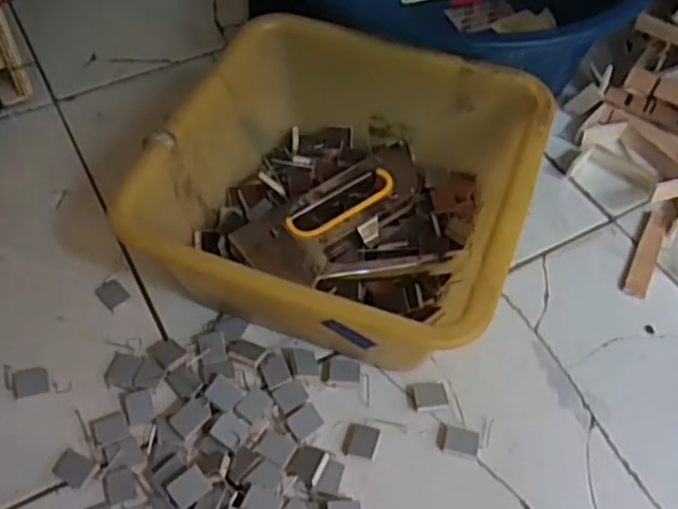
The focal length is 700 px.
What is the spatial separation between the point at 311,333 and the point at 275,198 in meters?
0.118

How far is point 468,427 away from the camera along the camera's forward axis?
511mm

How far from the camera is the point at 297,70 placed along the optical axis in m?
0.630

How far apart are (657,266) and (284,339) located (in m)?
0.326

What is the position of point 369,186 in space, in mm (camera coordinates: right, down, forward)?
(25, -57, 588)

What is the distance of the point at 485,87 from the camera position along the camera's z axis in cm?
57.6

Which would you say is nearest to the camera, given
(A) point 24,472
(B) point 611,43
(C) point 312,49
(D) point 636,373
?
(A) point 24,472

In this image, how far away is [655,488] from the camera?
1.620 feet

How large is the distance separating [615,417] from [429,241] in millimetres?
194

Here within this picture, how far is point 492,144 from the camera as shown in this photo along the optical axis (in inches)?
23.72

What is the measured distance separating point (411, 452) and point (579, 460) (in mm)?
122

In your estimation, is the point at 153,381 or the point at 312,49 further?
the point at 312,49

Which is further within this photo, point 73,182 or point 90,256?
point 73,182

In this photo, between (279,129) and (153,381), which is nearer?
(153,381)

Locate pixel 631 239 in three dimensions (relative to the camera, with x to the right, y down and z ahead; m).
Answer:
(0.258, -0.013, 0.619)

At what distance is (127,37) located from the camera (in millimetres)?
782

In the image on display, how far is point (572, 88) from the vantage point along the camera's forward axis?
0.732m

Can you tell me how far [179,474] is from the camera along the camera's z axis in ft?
1.538

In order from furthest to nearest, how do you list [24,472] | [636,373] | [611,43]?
1. [611,43]
2. [636,373]
3. [24,472]

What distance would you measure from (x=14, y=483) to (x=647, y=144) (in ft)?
1.991

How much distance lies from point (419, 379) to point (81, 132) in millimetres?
416

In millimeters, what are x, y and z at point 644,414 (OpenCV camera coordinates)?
(230, 120, 525)

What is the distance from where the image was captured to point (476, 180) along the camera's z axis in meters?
0.625
